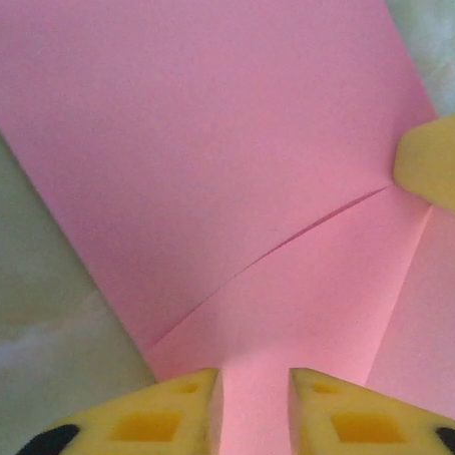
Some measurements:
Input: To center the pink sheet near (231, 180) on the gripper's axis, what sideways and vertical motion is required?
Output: 0.007 metres left, then 0.037 metres up
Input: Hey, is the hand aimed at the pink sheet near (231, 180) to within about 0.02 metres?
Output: No
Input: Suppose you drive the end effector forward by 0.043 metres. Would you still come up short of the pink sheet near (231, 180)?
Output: No
